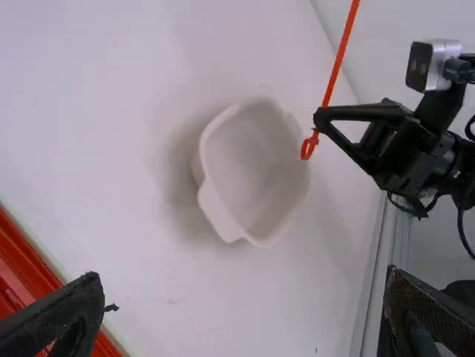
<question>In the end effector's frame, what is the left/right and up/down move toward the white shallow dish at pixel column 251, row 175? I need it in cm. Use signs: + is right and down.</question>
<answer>[0.9, 8.4]</answer>
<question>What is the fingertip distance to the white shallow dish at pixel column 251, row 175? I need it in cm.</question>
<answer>28.1</answer>
